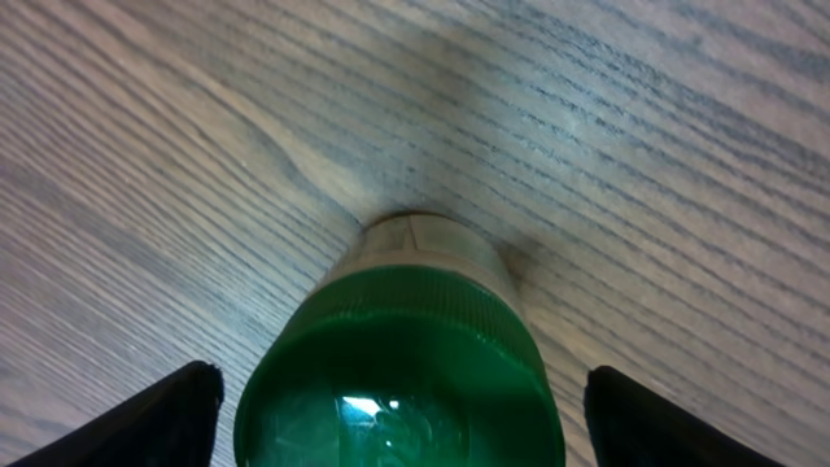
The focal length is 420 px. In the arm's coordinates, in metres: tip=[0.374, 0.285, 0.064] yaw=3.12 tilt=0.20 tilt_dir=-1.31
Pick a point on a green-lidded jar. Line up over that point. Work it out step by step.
Green-lidded jar: at (398, 382)
Where the gripper would land: (410, 386)
Gap right in the image ≈ -0.002 m
Gap up in the image ≈ 0.011 m
Image right, in the arm's axes = (cos(yaw), sin(yaw)) = (cos(3.12), sin(3.12)) = (-1.000, 0.022)
Image up, in the arm's axes = (-sin(yaw), cos(yaw)) = (-0.022, -1.000)
Move = gap right × image right + gap up × image up = -0.002 × (-1.000, 0.022) + 0.011 × (-0.022, -1.000) = (0.002, -0.011) m
Goal = tip + move = (0.374, 0.285) + (0.002, -0.011) = (0.376, 0.274) m
Length of the move = √(0.002² + (-0.011)²) = 0.011 m
Lined up before moving (within 0.02 m)? 0.011 < 0.02, so yes
